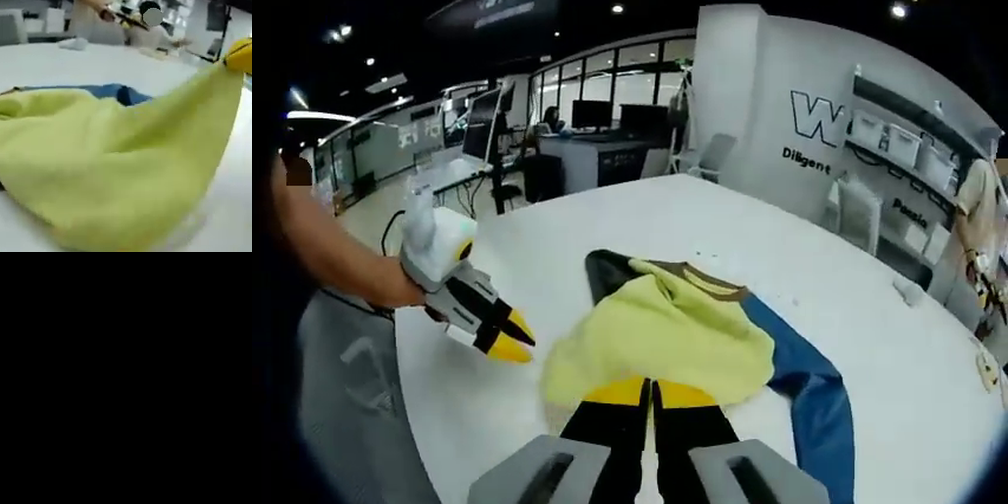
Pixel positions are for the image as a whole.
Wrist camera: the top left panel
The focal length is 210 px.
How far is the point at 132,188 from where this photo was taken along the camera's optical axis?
15.5 cm

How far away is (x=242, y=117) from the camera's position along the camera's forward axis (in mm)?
640

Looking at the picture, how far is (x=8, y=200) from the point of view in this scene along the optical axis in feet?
0.506

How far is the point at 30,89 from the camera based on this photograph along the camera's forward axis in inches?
14.69

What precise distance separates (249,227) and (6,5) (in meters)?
2.882

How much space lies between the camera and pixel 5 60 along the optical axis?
1.885 feet

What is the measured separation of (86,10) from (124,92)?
3.624ft

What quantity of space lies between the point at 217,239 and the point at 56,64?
1.987 ft

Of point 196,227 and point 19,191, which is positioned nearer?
point 19,191

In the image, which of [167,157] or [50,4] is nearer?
[167,157]

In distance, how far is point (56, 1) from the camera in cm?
248.8

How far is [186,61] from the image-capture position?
62.31 inches

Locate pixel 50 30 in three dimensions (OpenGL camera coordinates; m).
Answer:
(-0.793, 1.119, -2.090)

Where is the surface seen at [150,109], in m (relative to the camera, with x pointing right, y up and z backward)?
(0.022, 0.015, -0.186)

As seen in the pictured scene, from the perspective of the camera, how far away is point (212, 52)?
6.548ft

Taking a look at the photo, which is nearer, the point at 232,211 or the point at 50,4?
the point at 232,211

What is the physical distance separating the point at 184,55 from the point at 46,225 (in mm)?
1730

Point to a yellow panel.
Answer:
(97,157)
